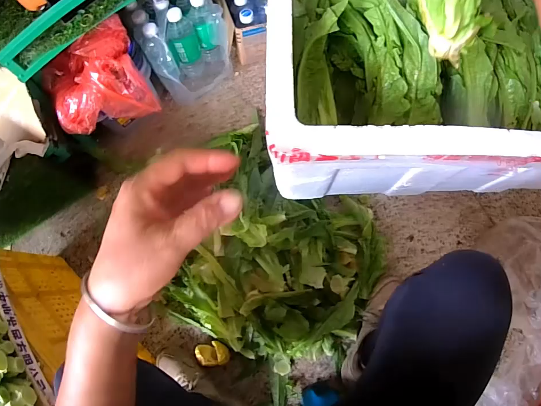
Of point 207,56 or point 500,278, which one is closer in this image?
point 500,278

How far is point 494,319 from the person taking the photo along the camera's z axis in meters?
0.320

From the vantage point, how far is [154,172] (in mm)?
227

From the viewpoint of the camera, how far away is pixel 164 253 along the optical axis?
0.695 ft

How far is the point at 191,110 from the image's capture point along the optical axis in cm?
84.5

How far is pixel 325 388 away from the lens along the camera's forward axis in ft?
2.240

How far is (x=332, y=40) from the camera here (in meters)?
0.459

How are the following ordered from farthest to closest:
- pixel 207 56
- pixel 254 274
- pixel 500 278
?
pixel 207 56, pixel 254 274, pixel 500 278

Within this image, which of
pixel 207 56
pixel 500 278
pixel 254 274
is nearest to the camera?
pixel 500 278

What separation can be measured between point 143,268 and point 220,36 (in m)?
0.687

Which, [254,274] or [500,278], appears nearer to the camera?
[500,278]

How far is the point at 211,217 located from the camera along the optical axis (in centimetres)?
22.3

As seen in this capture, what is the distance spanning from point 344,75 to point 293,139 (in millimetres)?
198

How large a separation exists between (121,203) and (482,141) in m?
0.345

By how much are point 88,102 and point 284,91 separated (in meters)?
0.474

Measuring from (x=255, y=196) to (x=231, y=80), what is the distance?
0.340 metres

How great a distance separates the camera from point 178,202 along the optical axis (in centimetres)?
27.2

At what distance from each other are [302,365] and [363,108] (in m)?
0.551

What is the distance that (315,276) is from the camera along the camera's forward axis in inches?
26.55

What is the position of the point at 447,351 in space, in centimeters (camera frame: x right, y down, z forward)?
(19.0, 16.7, 32.9)

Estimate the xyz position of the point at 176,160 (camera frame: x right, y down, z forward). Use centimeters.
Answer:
(-6.5, -2.8, 23.4)

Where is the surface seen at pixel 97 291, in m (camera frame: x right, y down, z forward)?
(-0.117, 0.056, 0.208)
